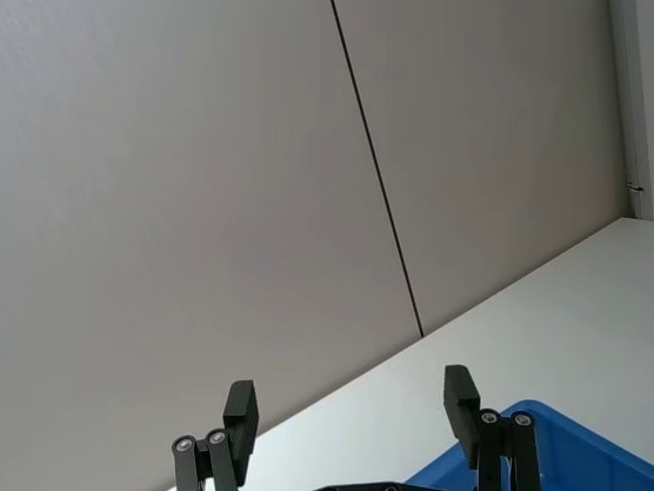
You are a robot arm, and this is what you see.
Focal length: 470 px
What's the camera depth reading for point 295,290?
(A) 53.5 inches
(B) 33.2 inches
(C) 20.5 inches
(D) 86.4 inches
C
Say which is more distant from the camera: point 588,292 or point 138,153.
(A) point 588,292
(B) point 138,153
A
Along the camera's optical axis, how much farther is point 467,226 than point 144,243?
(A) 48.3 inches
(B) 25.2 inches
(C) 6.8 inches
(D) 13.1 inches
C
